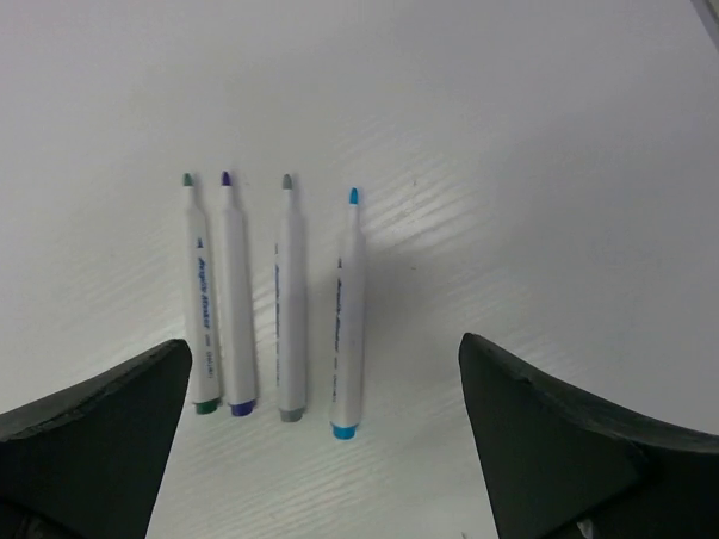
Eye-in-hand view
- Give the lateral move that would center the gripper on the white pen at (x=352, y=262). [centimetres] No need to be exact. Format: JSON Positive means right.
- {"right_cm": 1}
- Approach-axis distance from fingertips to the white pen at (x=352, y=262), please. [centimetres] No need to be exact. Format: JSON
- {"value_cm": 6}
